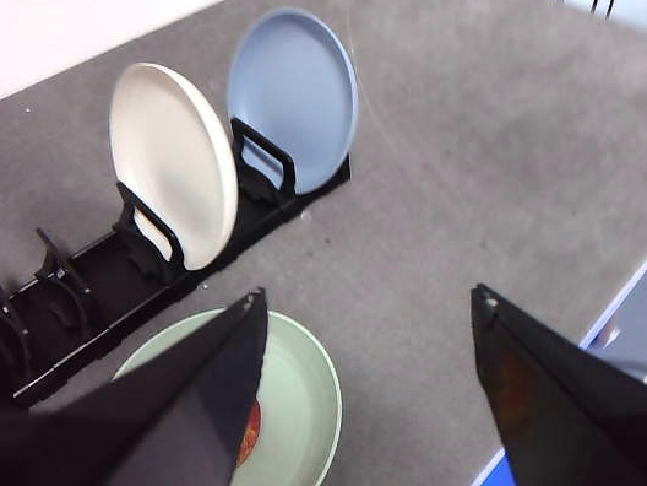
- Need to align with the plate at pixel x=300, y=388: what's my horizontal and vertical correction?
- Move the gripper 61 mm left and 258 mm down.
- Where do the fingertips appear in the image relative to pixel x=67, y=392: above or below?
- The fingertips appear above pixel x=67, y=392 in the image.
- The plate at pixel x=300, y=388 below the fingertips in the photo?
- Yes.
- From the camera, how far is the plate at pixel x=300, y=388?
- Around 486 mm.
